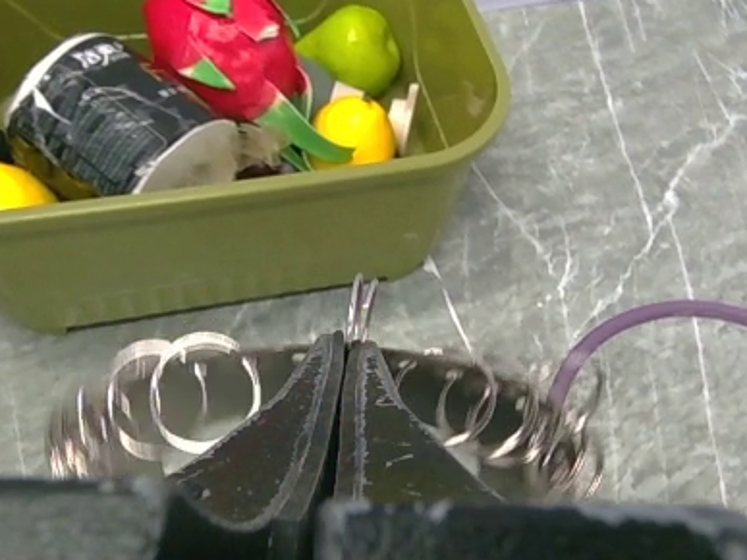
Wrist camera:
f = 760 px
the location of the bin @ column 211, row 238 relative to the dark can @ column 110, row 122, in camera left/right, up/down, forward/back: 2.1 inches right, 2.6 inches down and 1.0 inches forward
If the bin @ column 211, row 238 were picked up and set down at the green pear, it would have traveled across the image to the right.
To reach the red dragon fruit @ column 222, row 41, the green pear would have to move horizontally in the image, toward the left.
